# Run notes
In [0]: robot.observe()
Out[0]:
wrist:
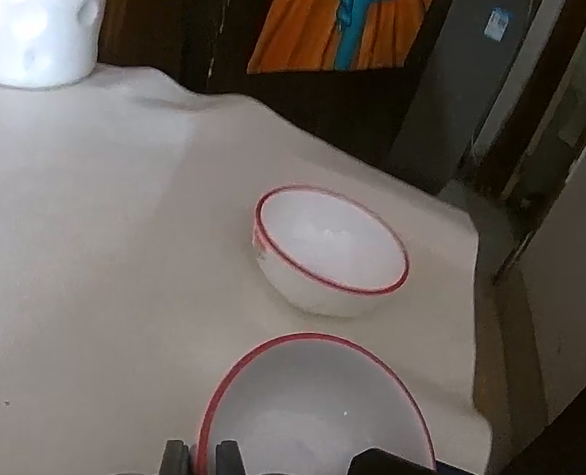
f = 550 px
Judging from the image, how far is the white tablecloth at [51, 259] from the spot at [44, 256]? Estimated: 0.5 centimetres.
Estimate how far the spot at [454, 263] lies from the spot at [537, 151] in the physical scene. 206.9 centimetres
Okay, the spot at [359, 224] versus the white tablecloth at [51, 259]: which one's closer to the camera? Should be the white tablecloth at [51, 259].
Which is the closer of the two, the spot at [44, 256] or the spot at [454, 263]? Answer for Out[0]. It's the spot at [44, 256].
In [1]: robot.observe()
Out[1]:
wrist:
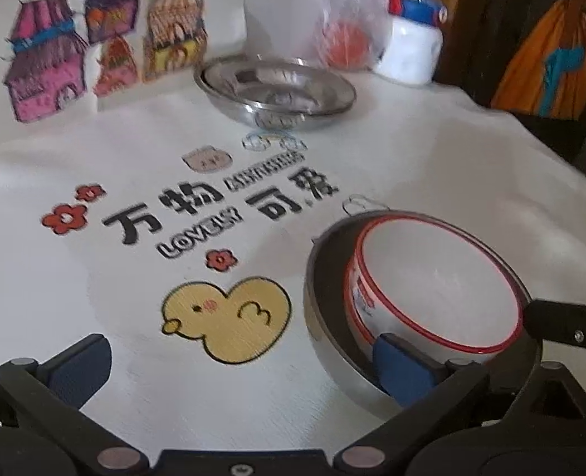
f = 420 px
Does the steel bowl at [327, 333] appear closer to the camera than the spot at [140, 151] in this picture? Yes.
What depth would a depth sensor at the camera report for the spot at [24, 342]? That's 17.5 centimetres.
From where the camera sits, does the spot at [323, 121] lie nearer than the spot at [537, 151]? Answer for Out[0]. Yes.
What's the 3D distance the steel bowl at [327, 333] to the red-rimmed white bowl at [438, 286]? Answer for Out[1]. About 5.8 centimetres, straight-line.
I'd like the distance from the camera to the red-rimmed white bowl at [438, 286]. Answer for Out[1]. Looks like 18.1 centimetres.
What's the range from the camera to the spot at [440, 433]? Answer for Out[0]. Somewhere near 24.8 centimetres.
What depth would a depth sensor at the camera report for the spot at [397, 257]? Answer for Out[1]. Maybe 19.0 centimetres.
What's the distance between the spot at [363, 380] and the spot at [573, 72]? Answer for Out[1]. Around 133.2 centimetres.
